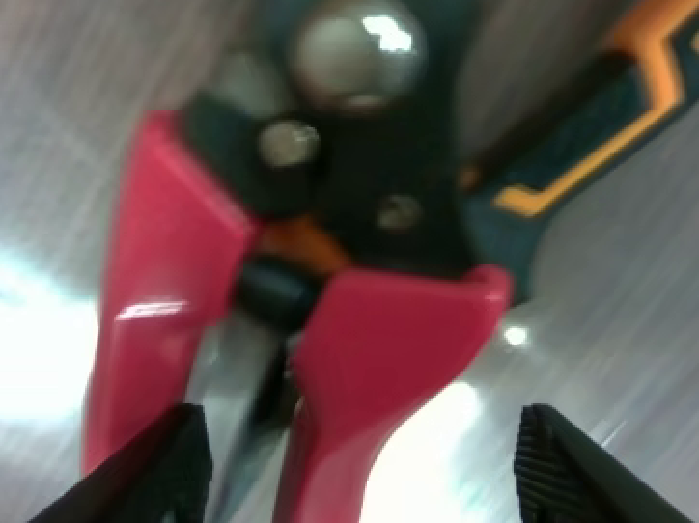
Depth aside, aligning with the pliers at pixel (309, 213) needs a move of 0.2 inches left and 1.5 inches up.
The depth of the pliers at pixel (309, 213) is 3.0 inches.
